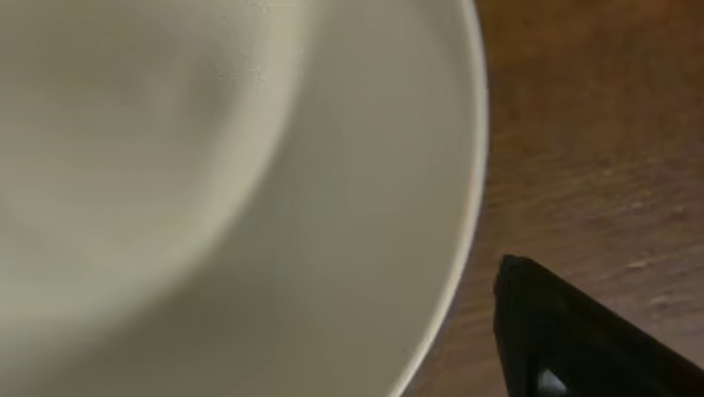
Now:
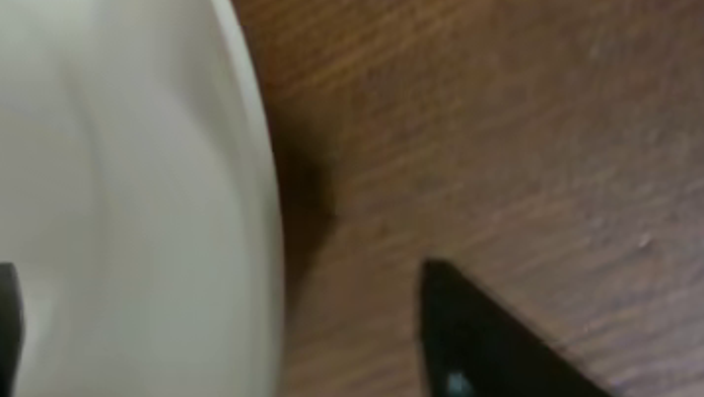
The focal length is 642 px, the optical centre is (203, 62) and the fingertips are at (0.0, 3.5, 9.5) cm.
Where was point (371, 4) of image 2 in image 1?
[505, 18]
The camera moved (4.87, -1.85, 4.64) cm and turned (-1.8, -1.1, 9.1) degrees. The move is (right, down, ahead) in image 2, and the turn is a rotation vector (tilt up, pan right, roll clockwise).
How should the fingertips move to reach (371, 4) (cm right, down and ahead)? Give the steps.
Match in image 1: (505, 18)
Lens distortion: small
Without the rotation = (505, 18) rotated by (1.8, 1.1, -9.1) degrees = (509, -52)
Disparity in x = 509 - 371 = 138 px
Pixels from centre = 509 - 203 = 306 px
Depth = (focal length * move right - pixels from centre * move ahead) / disparity = (642 * 4.87 - 306 * 4.64) / 138 = (3126.54 - 1419.84) / 138 = 1706.7 / 138 = 12.4 cm
Right of the camera = (x - centre x) * depth / focal length = (371 - 203) * 12.4 / 642 = 3.2 cm
Down from the camera = (y - centre y) * depth / focal length = (4 - 62) * 12.4 / 642 = -1.1 cm
Offset = (right, down, depth) - fingertips = (3.2, -1.1, 12.4) - (0.0, 3.5, 9.5) = (3.2, -4.6, 2.9) cm
Between the fingers? no
